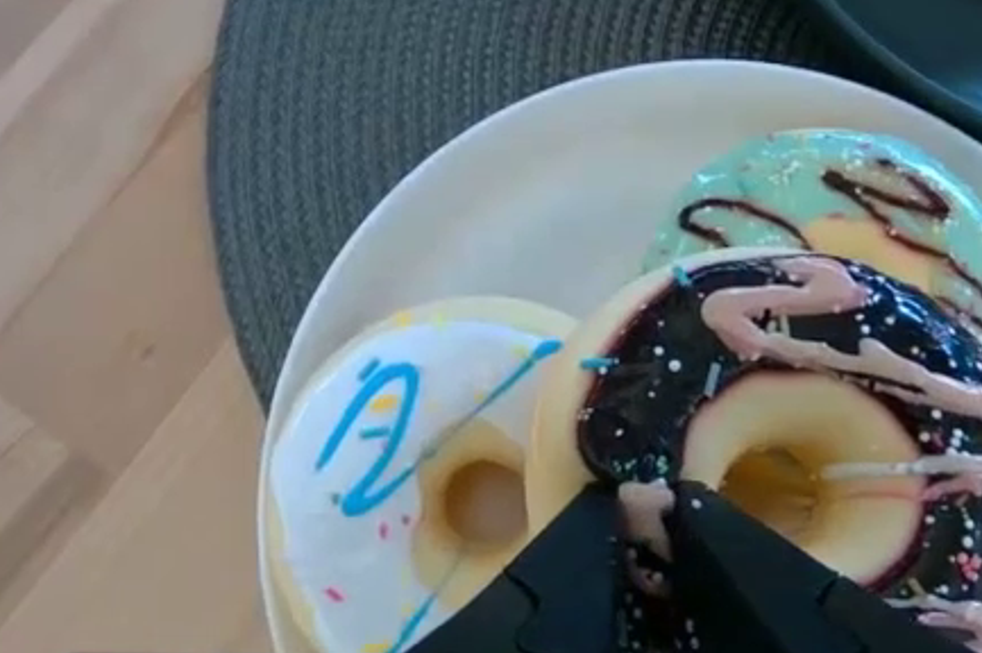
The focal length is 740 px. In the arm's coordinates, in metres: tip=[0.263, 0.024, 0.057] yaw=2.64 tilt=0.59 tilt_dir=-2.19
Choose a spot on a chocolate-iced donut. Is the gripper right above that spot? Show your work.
Chocolate-iced donut: at (765, 359)
Where the gripper would land: (576, 534)
Offset right in the image ≈ 0.019 m
Offset up in the image ≈ 0.021 m
Image right, in the arm's axes = (cos(yaw), sin(yaw)) = (cos(2.64), sin(2.64)) = (-0.877, 0.481)
Image up, in the arm's axes = (-sin(yaw), cos(yaw)) = (-0.481, -0.877)
Move = offset right × image right + offset up × image up = 0.019 × (-0.877, 0.481) + 0.021 × (-0.481, -0.877) = (-0.027, -0.009) m
New position = tip + move = (0.263, 0.024) + (-0.027, -0.009) = (0.236, 0.015) m
Distance to move = √((-0.027)² + (-0.009)²) = 0.028 m
Lined up (within 0.02 m)? 0.028 ≥ 0.02, so no
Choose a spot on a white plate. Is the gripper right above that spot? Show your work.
White plate: at (525, 214)
Where the gripper would land: (576, 534)
Offset right in the image ≈ -0.013 m
Offset up in the image ≈ 0.068 m
Image right, in the arm's axes = (cos(yaw), sin(yaw)) = (cos(2.64), sin(2.64)) = (-0.877, 0.481)
Image up, in the arm's axes = (-sin(yaw), cos(yaw)) = (-0.481, -0.877)
Move = offset right × image right + offset up × image up = -0.013 × (-0.877, 0.481) + 0.068 × (-0.481, -0.877) = (-0.021, -0.066) m
New position = tip + move = (0.263, 0.024) + (-0.021, -0.066) = (0.242, -0.042) m
Distance to move = √((-0.021)² + (-0.066)²) = 0.069 m
Lined up (within 0.02 m)? 0.069 ≥ 0.02, so no
